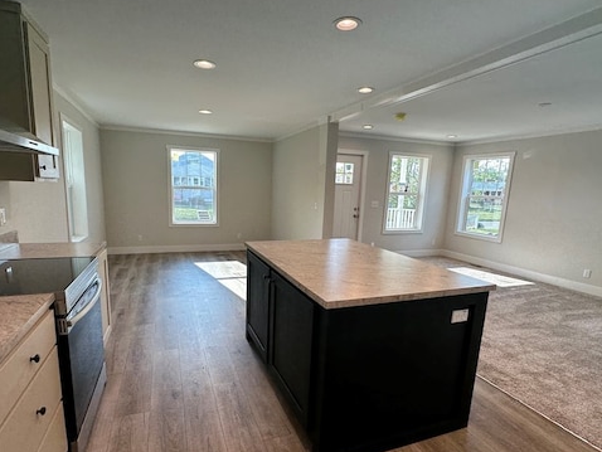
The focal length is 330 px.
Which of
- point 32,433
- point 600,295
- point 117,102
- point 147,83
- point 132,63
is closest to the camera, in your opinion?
point 32,433

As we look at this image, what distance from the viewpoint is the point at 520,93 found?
361 centimetres

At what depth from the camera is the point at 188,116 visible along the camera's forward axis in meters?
4.93

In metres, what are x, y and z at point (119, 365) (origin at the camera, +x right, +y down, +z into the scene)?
(-1.40, 1.07, 2.39)

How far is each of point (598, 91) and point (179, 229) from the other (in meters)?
6.33

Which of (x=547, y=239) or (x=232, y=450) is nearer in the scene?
(x=232, y=450)

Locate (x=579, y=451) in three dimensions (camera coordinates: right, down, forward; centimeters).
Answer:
(152, 125, 186)

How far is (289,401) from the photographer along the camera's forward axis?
1971mm

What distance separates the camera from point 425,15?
2092 millimetres

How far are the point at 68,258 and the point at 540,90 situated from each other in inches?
171

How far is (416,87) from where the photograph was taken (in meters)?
3.27

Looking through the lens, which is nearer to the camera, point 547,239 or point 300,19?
point 300,19

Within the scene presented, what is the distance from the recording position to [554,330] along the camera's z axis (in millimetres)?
3548

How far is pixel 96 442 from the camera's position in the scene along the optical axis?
5.44 feet

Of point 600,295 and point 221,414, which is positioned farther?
point 600,295

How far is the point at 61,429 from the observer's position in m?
1.39

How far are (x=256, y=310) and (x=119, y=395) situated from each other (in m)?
1.11

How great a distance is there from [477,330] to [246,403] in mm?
1473

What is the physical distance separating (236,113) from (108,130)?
278 cm

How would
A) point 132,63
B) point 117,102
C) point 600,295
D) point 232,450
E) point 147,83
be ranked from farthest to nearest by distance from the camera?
point 600,295 → point 117,102 → point 147,83 → point 132,63 → point 232,450

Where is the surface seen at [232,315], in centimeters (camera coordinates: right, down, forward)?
(-75, 97, 347)

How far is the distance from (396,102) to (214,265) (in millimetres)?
3735

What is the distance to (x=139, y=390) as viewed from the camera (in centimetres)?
212
